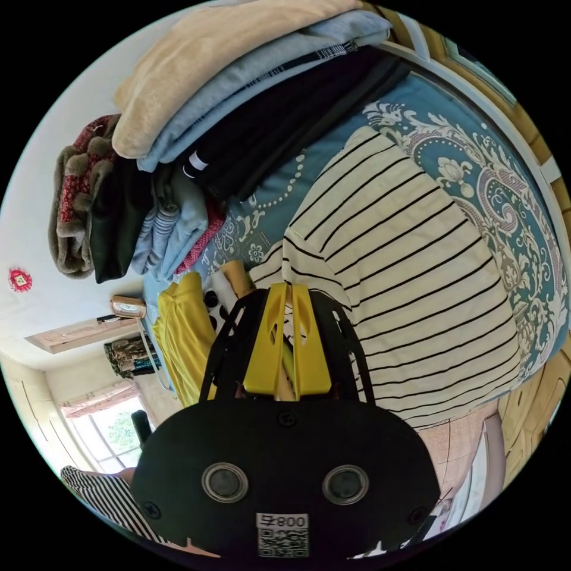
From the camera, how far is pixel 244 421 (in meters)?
0.04

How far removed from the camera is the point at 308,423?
0.141 feet

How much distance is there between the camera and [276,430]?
4.1 cm

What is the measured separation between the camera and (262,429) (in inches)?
1.62

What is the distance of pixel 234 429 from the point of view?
0.132ft
